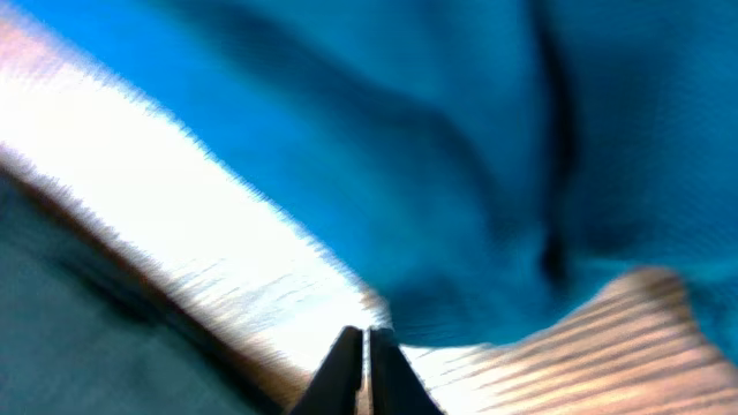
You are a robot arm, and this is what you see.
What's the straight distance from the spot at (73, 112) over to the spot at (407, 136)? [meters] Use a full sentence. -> The estimated distance from the spot at (407, 136) to the spot at (73, 112) is 0.090 m.
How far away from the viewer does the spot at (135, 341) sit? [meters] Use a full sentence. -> Relative to the camera, the spot at (135, 341) sits at a depth of 0.126 m.
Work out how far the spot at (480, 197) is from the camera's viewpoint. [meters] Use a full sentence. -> The spot at (480, 197) lies at roughly 0.085 m from the camera.
